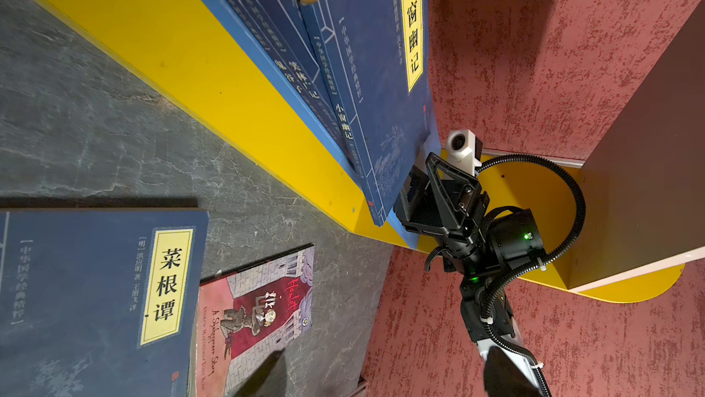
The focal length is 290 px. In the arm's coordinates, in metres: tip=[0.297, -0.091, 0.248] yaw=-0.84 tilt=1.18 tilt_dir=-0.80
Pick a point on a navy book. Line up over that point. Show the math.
Navy book: pixel (88, 278)
Going straight down, the gripper lands at: (29, 228)
Error right in the image: about 0.014 m
Error up in the image: about -0.046 m
Image right, in the arm's axes = (cos(yaw), sin(yaw)) = (cos(-0.84), sin(-0.84)) = (0.667, -0.745)
Image up, in the arm's axes = (-sin(yaw), cos(yaw)) = (0.745, 0.667)
Move = error right * image right + error up * image up = 0.014 * (0.667, -0.745) + (-0.046) * (0.745, 0.667) = (-0.025, -0.041) m
Target = tip + move = (0.297, -0.091) + (-0.025, -0.041) = (0.272, -0.132) m
Length of the move = sqrt((-0.025)^2 + (-0.041)^2) = 0.048 m
Lined up before moving (within 0.02 m)? 0.048 >= 0.02, so no
